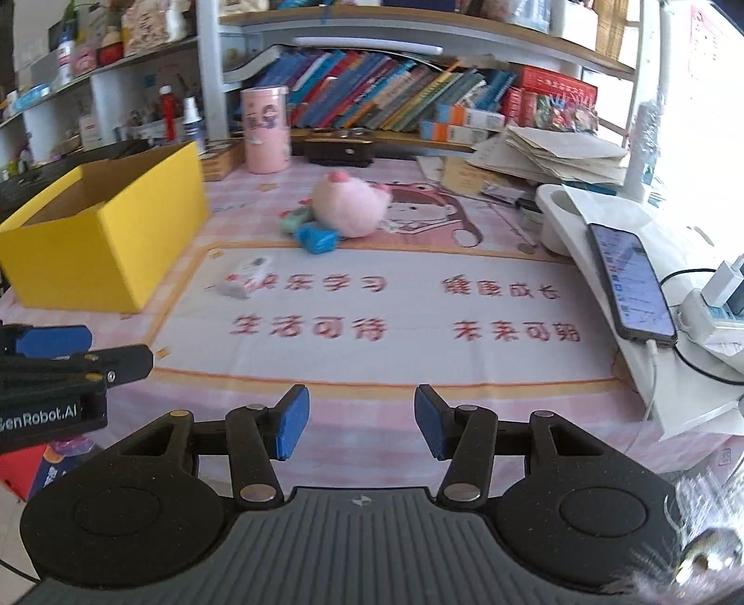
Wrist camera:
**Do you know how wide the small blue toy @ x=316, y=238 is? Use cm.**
That'd be about 3.3 cm.

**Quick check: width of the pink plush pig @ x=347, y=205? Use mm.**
I'd say 88 mm.

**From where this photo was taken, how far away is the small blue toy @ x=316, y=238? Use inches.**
About 14.5 in.

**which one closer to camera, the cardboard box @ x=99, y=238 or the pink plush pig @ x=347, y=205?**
The cardboard box, by the look of it.

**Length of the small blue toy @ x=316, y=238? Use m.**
Maybe 0.048 m.

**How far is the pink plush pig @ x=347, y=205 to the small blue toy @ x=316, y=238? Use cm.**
Best guess: 4.9 cm.

